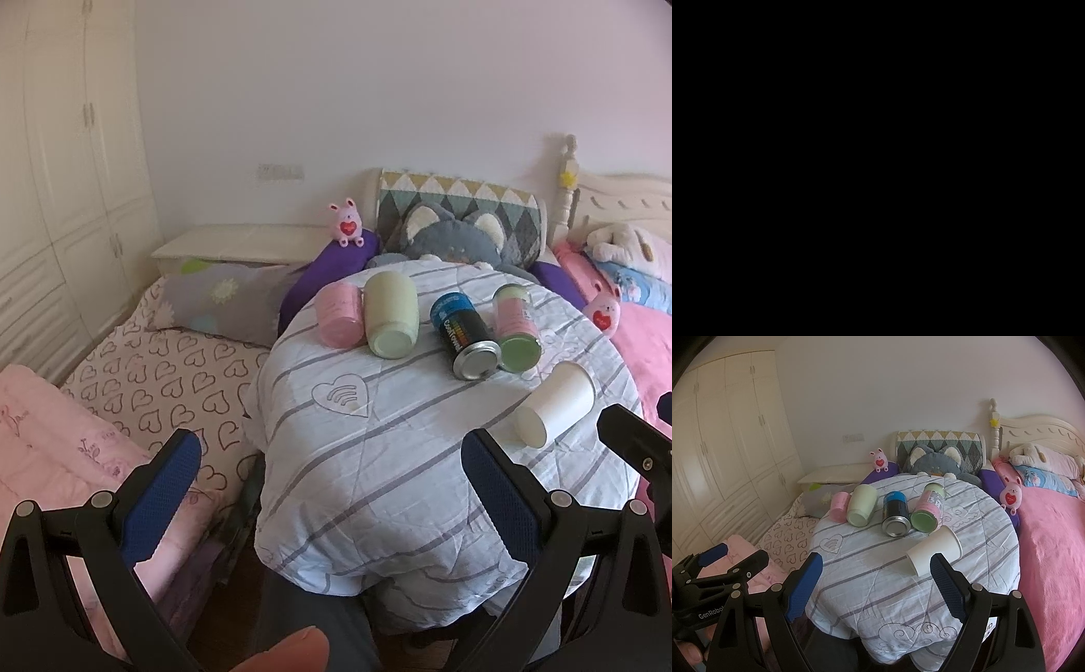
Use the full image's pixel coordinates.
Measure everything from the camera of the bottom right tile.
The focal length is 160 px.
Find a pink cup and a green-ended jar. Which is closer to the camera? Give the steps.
Pink cup: at (840, 507), depth ≈ 43.6 cm
Green-ended jar: at (926, 512), depth ≈ 33.8 cm
Comparison: 33.8 < 43.6
Closer to the camera: green-ended jar
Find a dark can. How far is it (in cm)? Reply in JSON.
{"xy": [896, 514], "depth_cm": 34.9}
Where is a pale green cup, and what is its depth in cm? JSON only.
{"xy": [862, 505], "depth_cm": 41.0}
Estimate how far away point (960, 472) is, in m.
0.94
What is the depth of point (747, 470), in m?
1.31
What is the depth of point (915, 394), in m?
1.01
